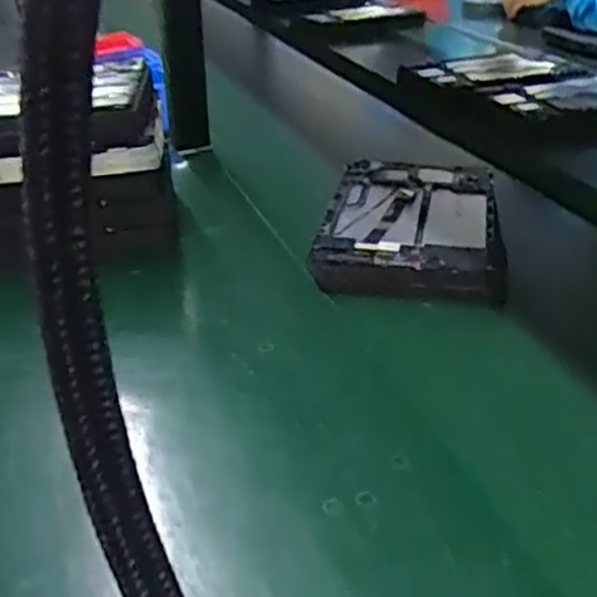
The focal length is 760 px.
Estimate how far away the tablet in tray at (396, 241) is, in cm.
73.6
